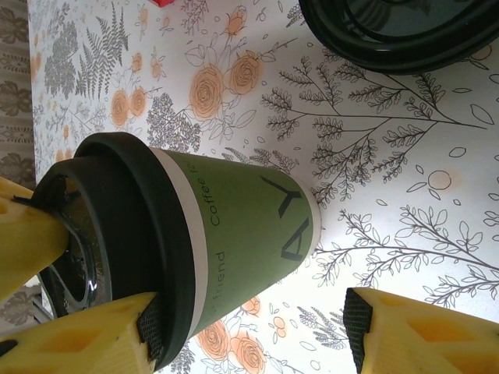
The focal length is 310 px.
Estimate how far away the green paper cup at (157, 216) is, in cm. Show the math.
Actual span ≈ 8.1 cm
Endpoints: (96, 134), (228, 312)
Apparent span = √((228 − 96)² + (312 − 134)²) = 222 px
Depth = focal length × actual span / apparent span = 310 × 8.1 / 222 = 11.3 cm
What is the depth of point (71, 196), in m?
0.11
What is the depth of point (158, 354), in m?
0.09
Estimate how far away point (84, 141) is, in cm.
11.2
